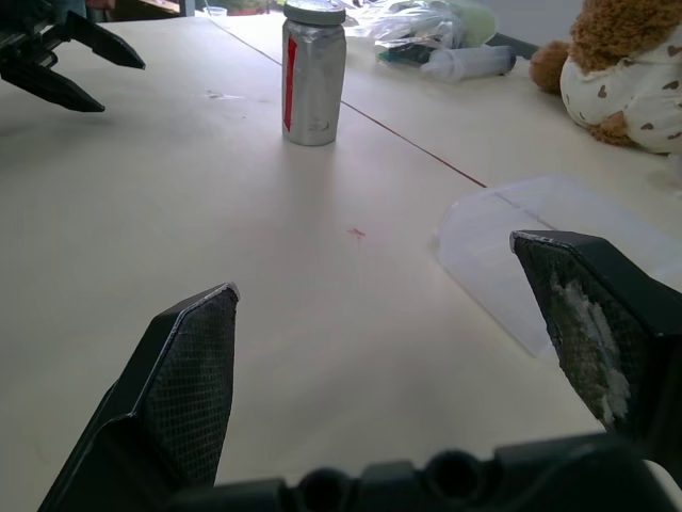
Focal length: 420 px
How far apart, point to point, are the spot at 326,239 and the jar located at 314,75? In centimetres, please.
14.3
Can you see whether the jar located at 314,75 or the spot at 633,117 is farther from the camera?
spot at 633,117
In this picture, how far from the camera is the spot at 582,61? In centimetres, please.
41.6
